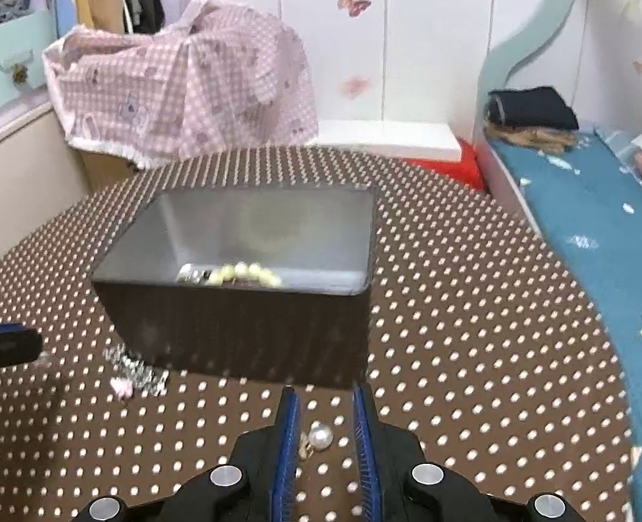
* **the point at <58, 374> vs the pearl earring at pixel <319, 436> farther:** the point at <58, 374>
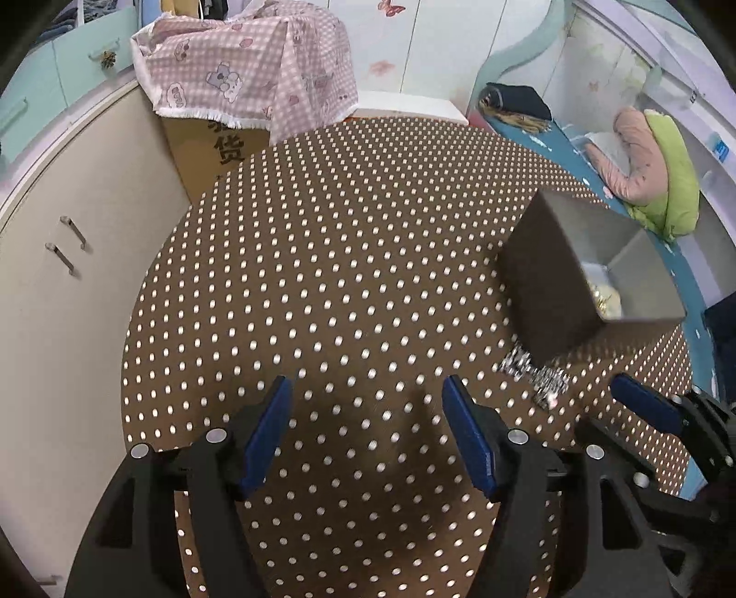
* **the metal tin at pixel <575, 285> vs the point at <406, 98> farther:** the point at <406, 98>
